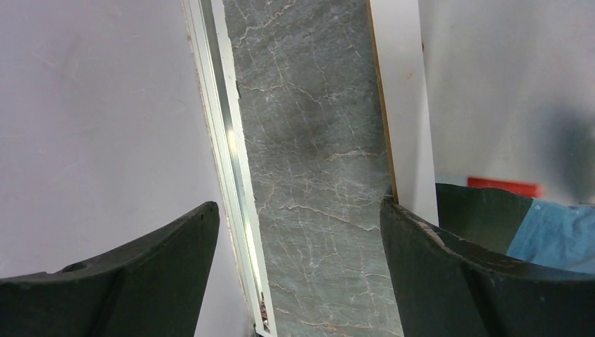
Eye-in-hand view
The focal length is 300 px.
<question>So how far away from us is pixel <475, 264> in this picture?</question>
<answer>Roughly 7.3 centimetres.</answer>
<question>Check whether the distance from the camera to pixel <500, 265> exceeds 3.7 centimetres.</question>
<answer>yep</answer>
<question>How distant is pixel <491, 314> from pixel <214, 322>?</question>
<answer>It's about 32.2 centimetres.</answer>
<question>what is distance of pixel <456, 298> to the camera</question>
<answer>Roughly 7.6 centimetres.</answer>
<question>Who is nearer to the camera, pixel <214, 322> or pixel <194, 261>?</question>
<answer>Should be pixel <194, 261>.</answer>
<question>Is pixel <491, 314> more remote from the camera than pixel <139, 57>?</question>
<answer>nope</answer>
